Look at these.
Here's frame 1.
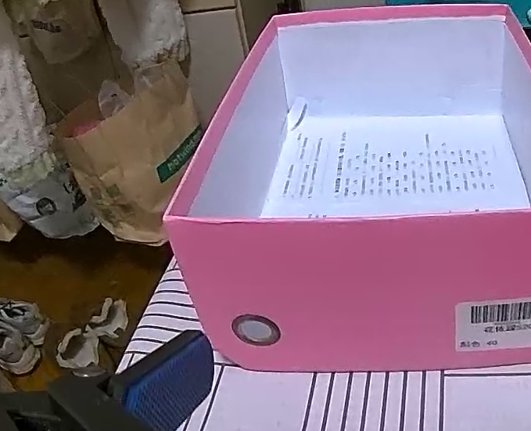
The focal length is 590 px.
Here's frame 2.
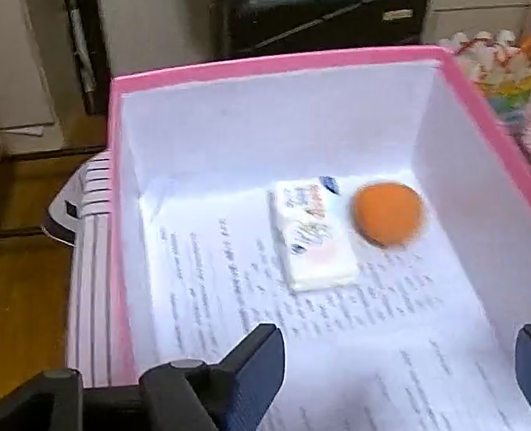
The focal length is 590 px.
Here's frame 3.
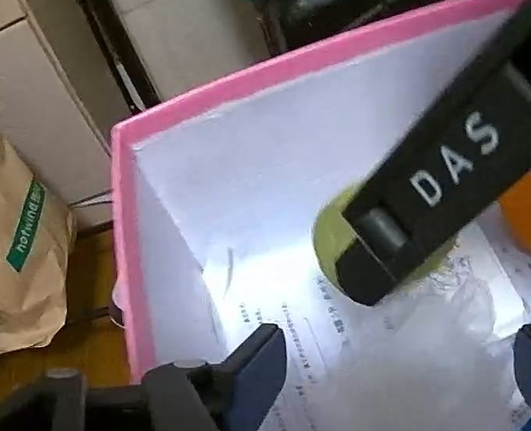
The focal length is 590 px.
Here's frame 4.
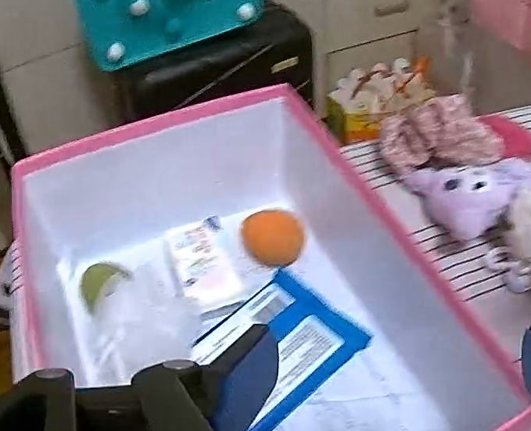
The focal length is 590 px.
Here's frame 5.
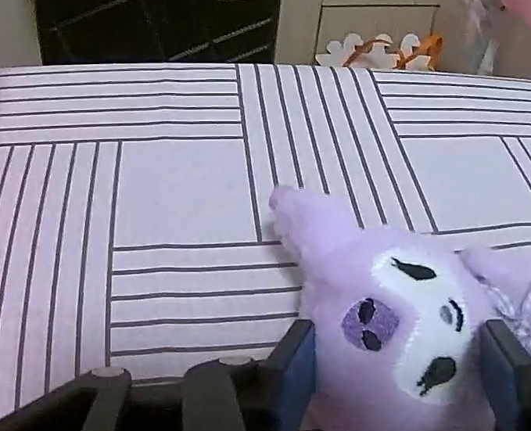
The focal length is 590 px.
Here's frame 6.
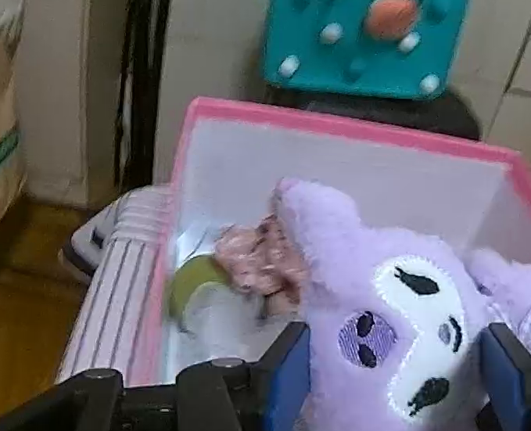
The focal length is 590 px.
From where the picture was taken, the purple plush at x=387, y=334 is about 14.0 cm away.
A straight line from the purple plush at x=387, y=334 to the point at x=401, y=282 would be 1.4 cm long.
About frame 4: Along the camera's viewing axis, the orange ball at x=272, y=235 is 41.0 cm out.
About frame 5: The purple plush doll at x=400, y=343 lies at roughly 14.0 cm from the camera.
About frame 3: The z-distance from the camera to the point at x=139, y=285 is 17.6 cm.
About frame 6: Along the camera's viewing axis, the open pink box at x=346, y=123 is 32.0 cm out.
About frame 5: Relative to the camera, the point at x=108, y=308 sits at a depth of 18.7 cm.
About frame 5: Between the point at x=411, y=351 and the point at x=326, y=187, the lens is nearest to the point at x=411, y=351.
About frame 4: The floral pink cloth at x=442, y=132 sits 43.4 cm from the camera.
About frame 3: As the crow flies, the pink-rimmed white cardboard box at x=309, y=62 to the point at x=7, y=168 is 85.0 cm.
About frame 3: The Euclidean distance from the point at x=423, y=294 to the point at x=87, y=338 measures 100.6 cm.
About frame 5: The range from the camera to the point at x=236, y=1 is 74.8 cm.
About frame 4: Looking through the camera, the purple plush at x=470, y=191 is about 41.3 cm away.
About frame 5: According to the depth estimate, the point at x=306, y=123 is 26.0 cm from the camera.
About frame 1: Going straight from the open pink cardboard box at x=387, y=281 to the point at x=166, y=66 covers 109.7 cm.
